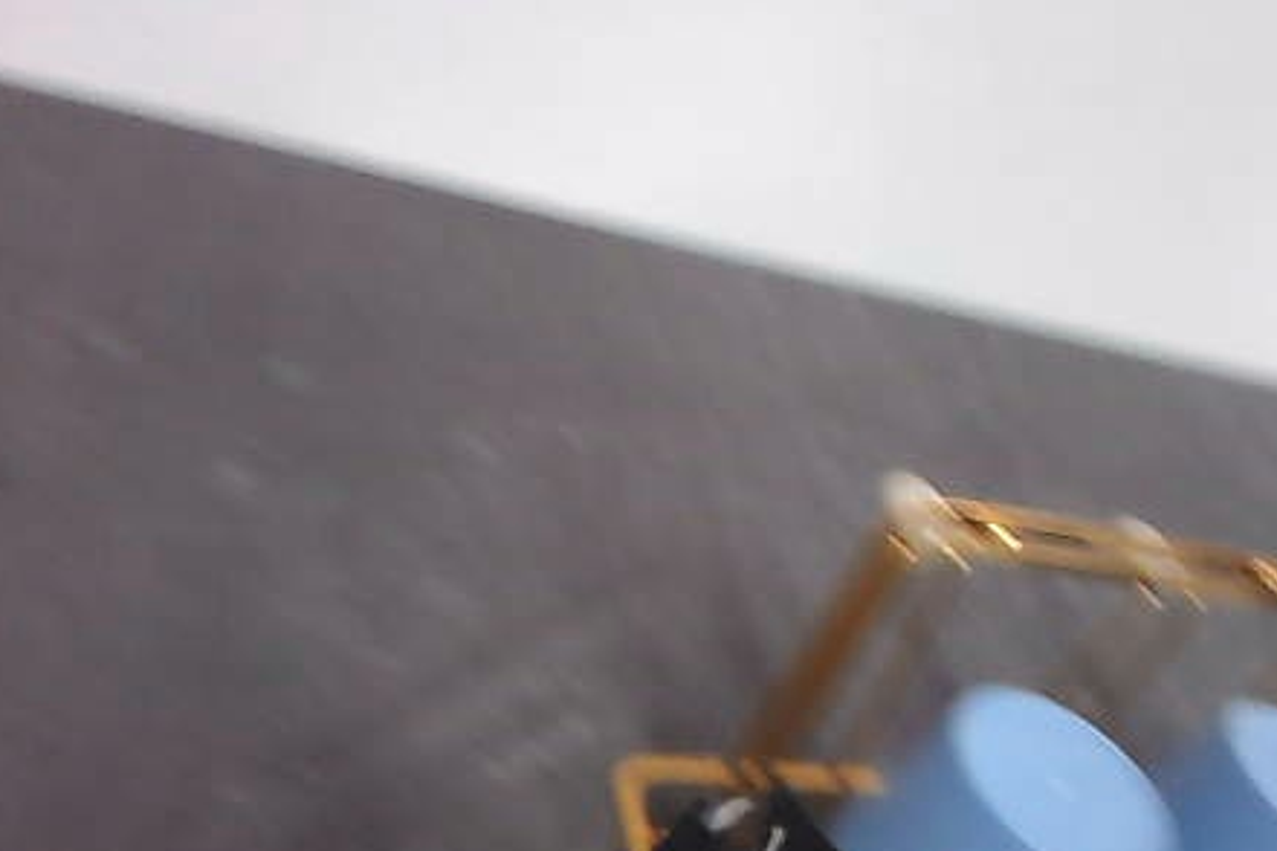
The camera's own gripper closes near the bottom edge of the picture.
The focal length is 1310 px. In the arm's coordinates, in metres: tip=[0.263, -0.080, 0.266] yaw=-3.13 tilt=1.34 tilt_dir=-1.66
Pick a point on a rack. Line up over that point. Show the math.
Rack: pixel (1185, 562)
Going straight down, the gripper lands: below the image
Error right in the image ≈ 0.150 m
Error up in the image ≈ 0.197 m
Image right, in the arm's axes = (cos(yaw), sin(yaw)) = (cos(-3.13), sin(-3.13)) = (-1.000, -0.012)
Image up, in the arm's axes = (-sin(yaw), cos(yaw)) = (0.012, -1.000)
Move = error right × image right + error up × image up = 0.150 × (-1.000, -0.012) + 0.197 × (0.012, -1.000) = (-0.148, -0.199) m
New position = tip + move = (0.263, -0.080) + (-0.148, -0.199) = (0.115, -0.279) m
Length of the move = √((-0.148)² + (-0.199)²) = 0.248 m
Lined up before moving (within 0.02 m)? 0.248 ≥ 0.02, so no
